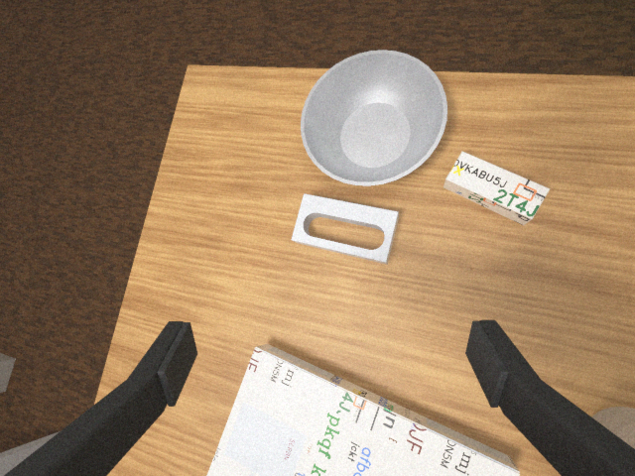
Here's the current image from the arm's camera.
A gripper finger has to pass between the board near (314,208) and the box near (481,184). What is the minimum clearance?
about 4.3 centimetres

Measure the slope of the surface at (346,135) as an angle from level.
about 1°

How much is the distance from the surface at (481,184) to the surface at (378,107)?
about 11.6 centimetres

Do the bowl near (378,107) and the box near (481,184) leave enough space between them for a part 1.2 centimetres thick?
yes

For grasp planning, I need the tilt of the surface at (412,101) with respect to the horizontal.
about 44°

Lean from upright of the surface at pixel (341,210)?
about 90°

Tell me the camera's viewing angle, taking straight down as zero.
about 18°

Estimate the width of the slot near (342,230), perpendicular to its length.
about 2.1 centimetres

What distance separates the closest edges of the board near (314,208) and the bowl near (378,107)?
about 1.7 centimetres

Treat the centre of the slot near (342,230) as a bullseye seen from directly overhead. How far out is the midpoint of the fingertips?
about 7.5 centimetres

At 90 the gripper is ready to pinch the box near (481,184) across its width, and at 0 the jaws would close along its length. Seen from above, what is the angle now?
about 33°

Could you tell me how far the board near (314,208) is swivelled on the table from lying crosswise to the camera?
about 15°

